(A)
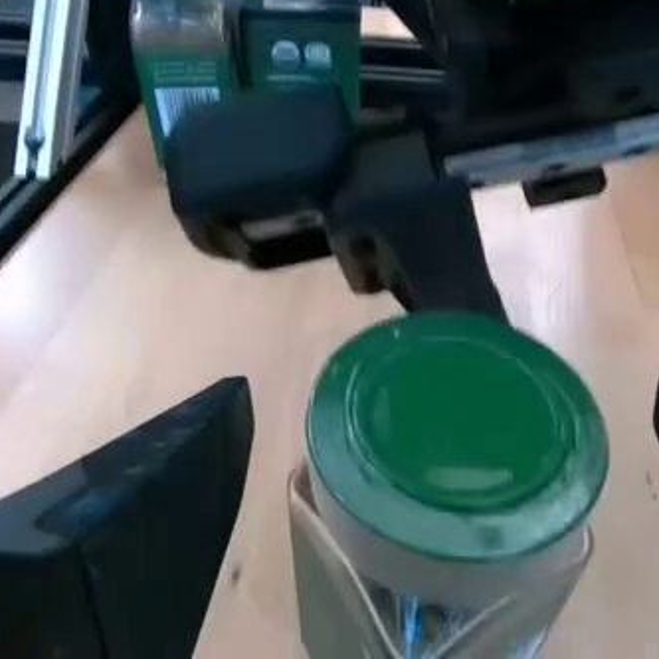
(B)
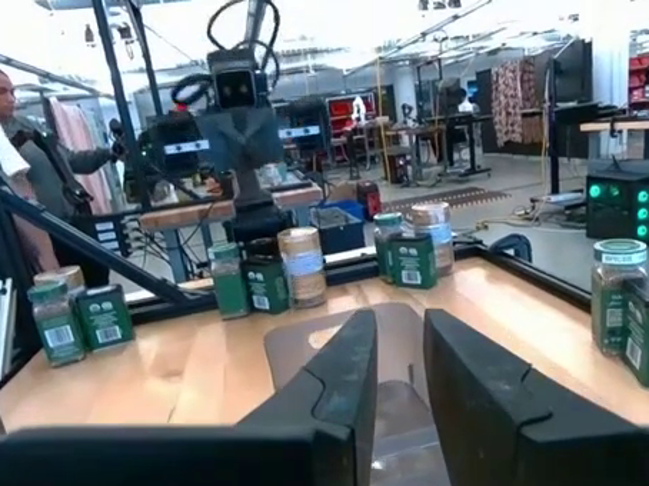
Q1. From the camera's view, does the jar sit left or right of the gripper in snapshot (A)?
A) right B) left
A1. B)

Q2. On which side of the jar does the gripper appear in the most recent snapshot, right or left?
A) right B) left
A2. B)

